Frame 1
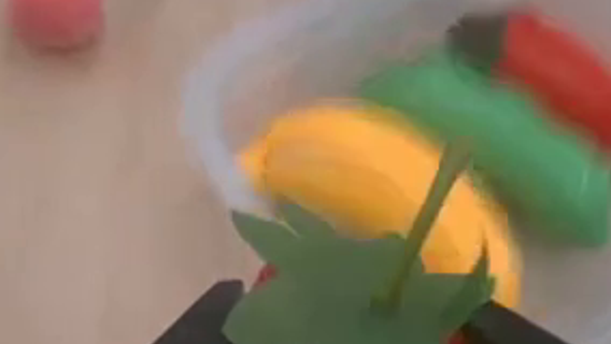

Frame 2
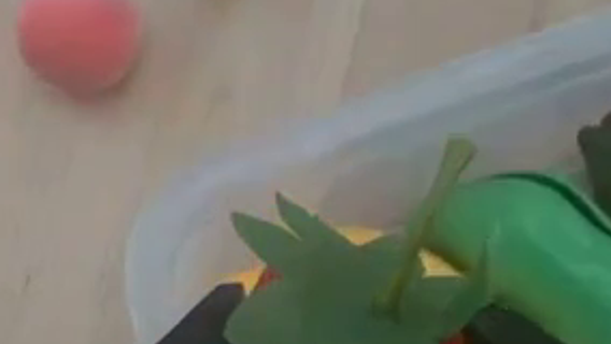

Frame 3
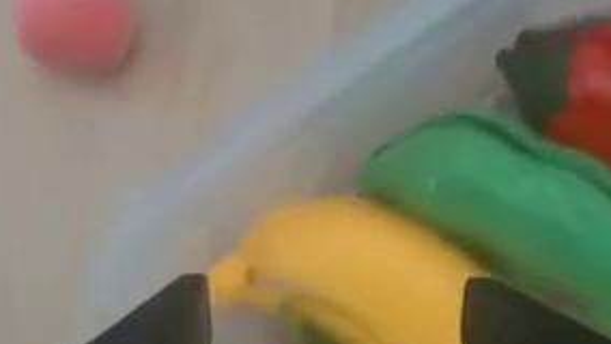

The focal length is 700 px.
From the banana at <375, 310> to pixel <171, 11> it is 11 centimetres.
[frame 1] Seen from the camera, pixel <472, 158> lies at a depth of 22 centimetres.
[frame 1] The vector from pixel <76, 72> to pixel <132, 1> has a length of 3 centimetres.
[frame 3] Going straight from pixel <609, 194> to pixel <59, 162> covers 15 centimetres.
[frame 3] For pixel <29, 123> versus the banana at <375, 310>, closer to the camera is the banana at <375, 310>.
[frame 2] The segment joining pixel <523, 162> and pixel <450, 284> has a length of 10 centimetres.
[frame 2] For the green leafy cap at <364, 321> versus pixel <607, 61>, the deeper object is pixel <607, 61>.
